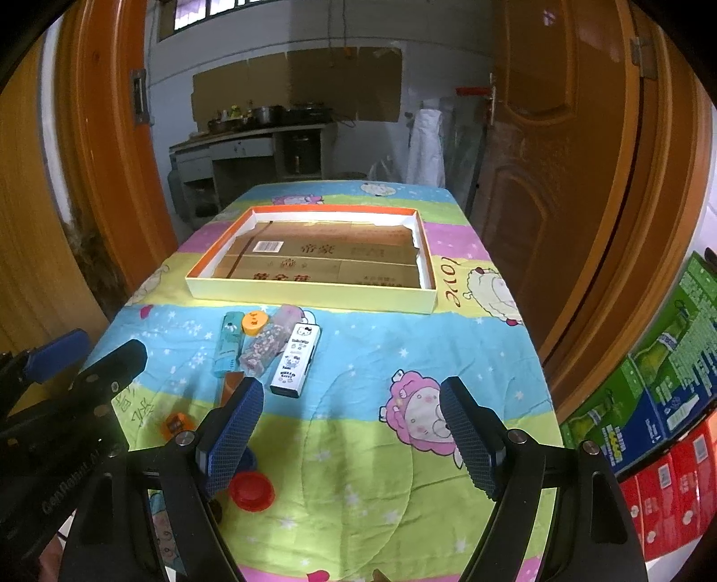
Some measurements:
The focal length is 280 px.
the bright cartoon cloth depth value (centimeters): 27.8
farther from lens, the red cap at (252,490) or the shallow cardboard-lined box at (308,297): shallow cardboard-lined box
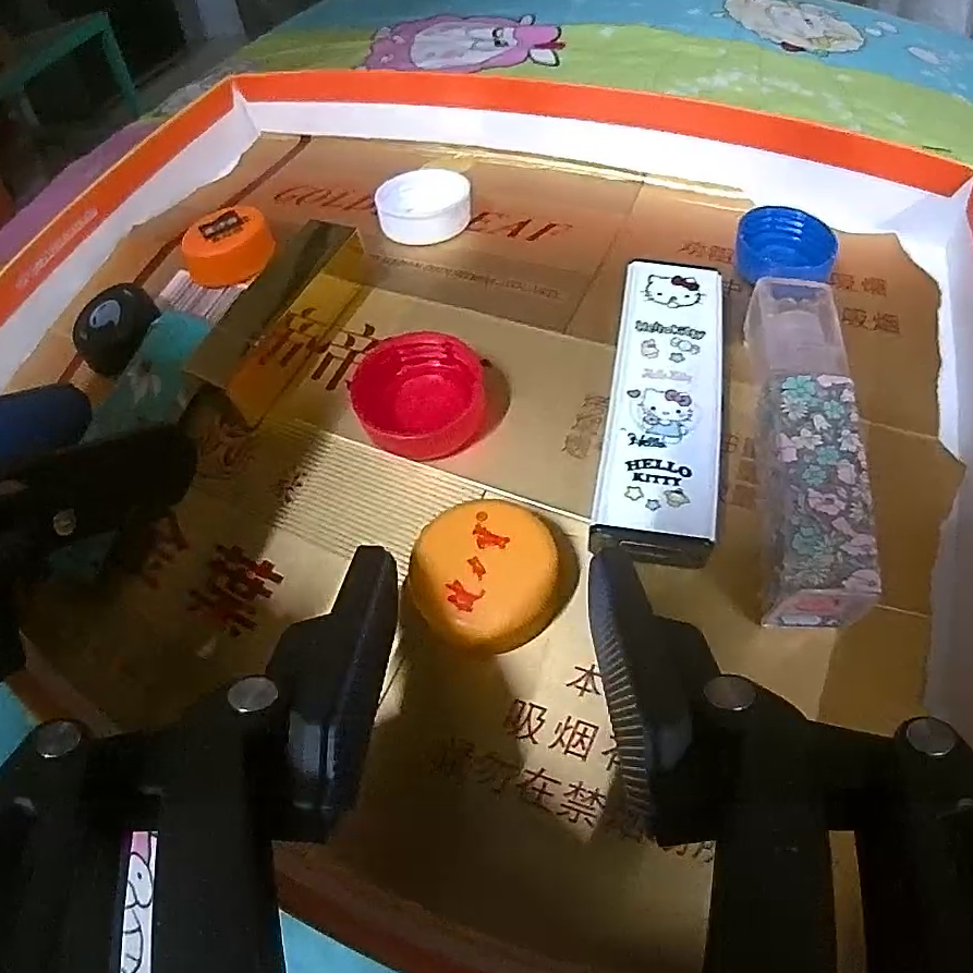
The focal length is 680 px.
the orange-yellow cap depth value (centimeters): 12.3
